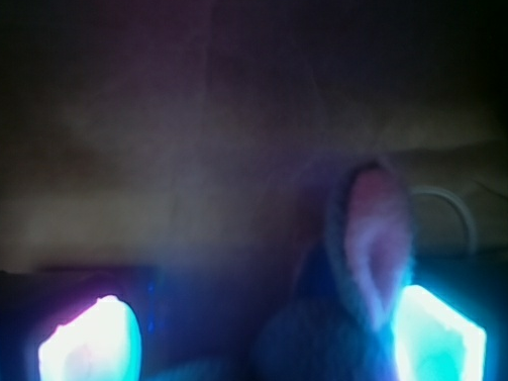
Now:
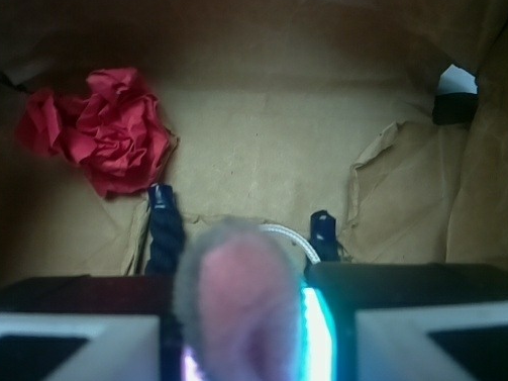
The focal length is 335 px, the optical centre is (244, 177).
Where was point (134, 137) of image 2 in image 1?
out of view
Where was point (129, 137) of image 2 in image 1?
out of view
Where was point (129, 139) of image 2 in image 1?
out of view
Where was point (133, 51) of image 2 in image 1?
out of view
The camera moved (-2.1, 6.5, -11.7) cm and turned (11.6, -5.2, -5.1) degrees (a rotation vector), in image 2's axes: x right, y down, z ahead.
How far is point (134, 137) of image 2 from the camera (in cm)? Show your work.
In image 1: out of view, so can't triangulate
Depth ~ 15.6 cm
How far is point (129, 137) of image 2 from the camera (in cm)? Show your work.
In image 1: out of view, so can't triangulate
Depth ~ 15.7 cm
